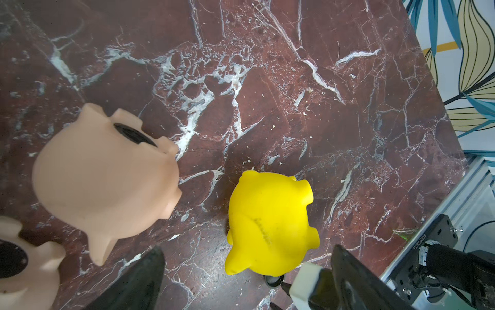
**Question:** Grasp planning: width of the yellow piggy bank, in mm? Leave out the unit.
**Answer:** 97

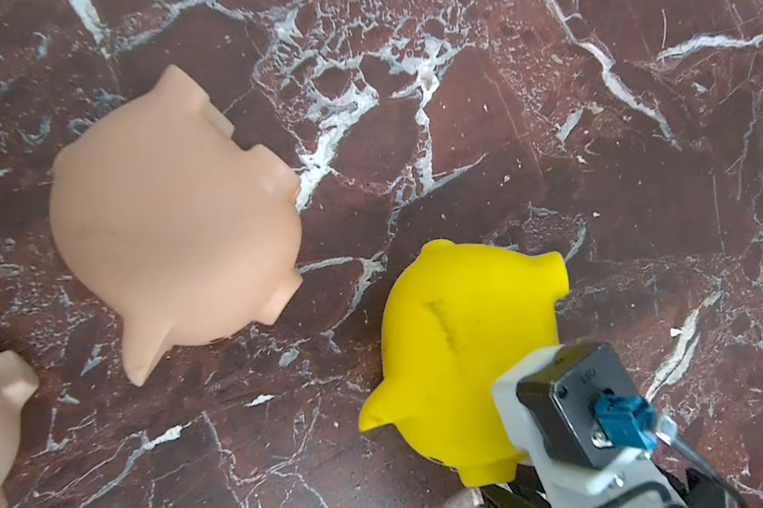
**Question:** Grasp planning: width of the peach rounded plastic piggy bank at column 173, row 234, in mm? Leave out the unit.
**Answer:** 101

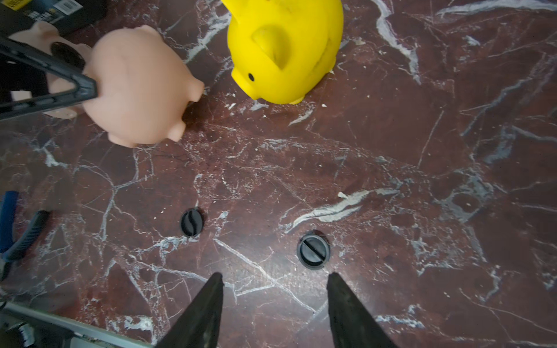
**Question:** Grasp planning: width of the black round plug, in mm? Leave out the unit.
**Answer:** 36

